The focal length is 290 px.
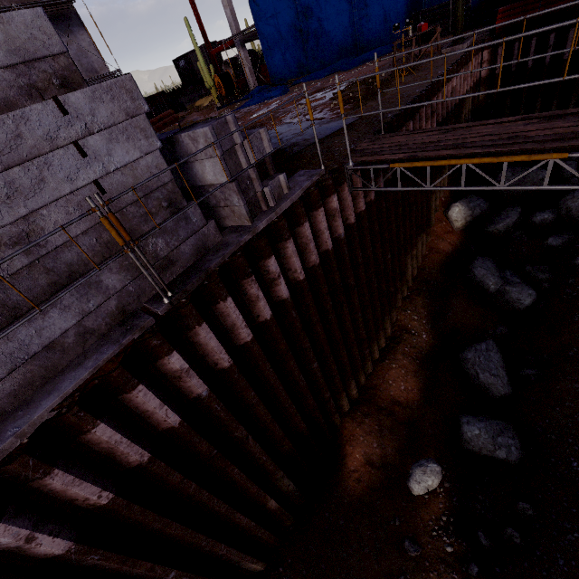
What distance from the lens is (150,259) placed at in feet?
12.4

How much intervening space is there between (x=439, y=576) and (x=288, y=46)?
28.4m

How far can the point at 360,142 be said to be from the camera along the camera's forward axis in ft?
20.8

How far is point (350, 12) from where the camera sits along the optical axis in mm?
17812

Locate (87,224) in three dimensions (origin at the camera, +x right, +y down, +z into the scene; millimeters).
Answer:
(-2219, -710, 3178)

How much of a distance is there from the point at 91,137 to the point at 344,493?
868 centimetres

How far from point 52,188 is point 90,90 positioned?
1103mm

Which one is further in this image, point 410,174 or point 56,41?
point 410,174

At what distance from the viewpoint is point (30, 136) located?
8.90 feet

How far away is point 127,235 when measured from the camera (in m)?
3.23

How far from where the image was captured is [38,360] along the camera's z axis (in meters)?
3.09

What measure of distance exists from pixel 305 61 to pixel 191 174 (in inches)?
888

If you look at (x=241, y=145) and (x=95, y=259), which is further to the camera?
(x=241, y=145)

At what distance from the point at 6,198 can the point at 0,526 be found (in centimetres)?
292

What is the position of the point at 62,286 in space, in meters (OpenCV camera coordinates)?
(-2.45, -0.03, 3.13)

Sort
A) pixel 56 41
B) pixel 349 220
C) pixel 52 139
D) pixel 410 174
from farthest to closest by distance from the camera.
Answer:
pixel 349 220
pixel 410 174
pixel 56 41
pixel 52 139

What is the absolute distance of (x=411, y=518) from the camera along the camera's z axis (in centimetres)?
675

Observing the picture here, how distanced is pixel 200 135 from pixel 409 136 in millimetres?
3999

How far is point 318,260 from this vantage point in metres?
5.55

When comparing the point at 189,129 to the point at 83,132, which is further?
the point at 189,129

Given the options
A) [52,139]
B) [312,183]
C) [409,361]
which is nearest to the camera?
[52,139]

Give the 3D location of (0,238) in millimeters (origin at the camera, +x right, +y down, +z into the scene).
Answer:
(-2679, -474, 2684)

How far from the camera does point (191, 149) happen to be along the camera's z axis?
4.15m
